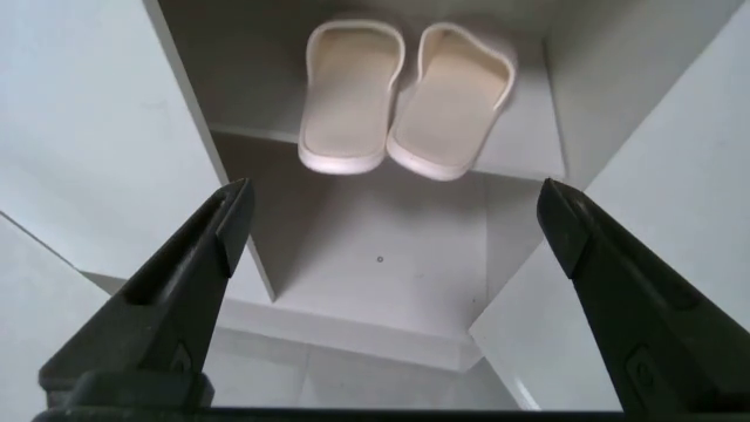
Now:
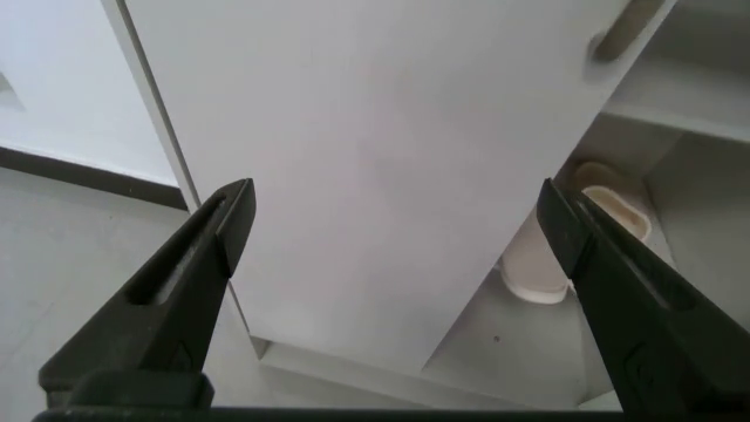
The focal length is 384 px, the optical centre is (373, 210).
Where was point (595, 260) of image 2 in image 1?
on the gripper
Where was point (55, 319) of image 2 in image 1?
out of view
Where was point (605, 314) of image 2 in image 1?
on the gripper
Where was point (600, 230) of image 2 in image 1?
on the gripper
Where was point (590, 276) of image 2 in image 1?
on the gripper
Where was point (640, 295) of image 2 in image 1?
on the gripper
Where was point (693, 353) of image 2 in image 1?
on the gripper
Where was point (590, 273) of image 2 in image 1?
on the gripper
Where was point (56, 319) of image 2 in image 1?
out of view
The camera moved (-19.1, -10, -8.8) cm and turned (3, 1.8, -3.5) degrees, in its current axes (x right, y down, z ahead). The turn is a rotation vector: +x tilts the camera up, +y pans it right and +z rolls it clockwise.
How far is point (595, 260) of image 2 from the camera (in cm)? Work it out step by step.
In image 1: it moves with the camera, so can't triangulate
Estimated depth ≈ 9.5 cm
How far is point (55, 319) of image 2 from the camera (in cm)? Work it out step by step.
In image 1: out of view, so can't triangulate
Estimated depth ≈ 68.2 cm
